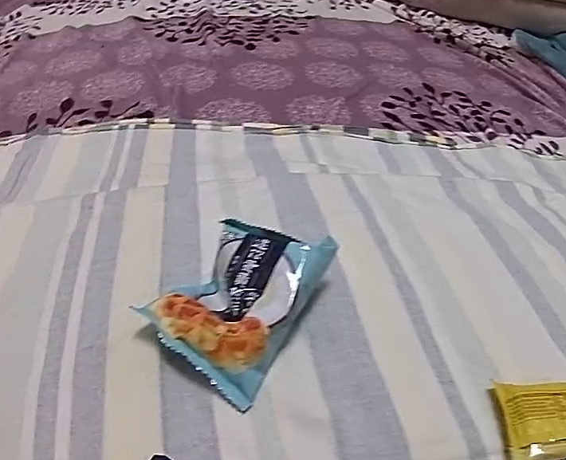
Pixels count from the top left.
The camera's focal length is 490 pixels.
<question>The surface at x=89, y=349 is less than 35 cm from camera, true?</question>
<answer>Yes.</answer>
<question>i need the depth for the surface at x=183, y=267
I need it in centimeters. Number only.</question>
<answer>31.4</answer>
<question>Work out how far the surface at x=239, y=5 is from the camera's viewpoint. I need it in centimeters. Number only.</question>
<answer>100.3</answer>
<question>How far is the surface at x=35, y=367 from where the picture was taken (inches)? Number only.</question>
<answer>9.5</answer>
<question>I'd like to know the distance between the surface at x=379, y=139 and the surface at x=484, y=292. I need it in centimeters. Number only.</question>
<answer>33.8</answer>
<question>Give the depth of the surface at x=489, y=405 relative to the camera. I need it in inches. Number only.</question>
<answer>9.4</answer>
